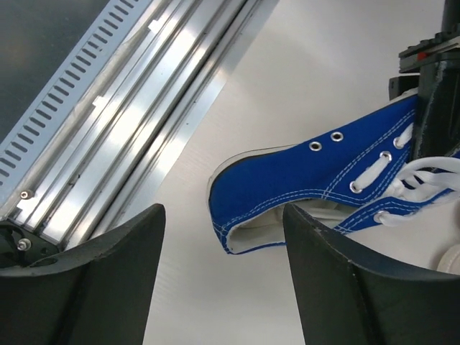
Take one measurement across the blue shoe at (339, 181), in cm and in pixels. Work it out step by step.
Actual span ≈ 15.1 cm
Edge pixels: (214, 227), (408, 156)
Apparent span = √((408 - 214)² + (227 - 156)²) = 207 px
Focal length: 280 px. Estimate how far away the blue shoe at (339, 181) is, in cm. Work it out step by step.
Depth = focal length × actual span / apparent span = 280 × 15.1 / 207 = 20.4 cm
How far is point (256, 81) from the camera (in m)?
0.36
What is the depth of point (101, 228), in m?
0.32
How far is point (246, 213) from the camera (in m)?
0.19
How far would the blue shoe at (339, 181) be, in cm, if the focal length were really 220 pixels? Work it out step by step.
Depth = focal length × actual span / apparent span = 220 × 15.1 / 207 = 16.0 cm
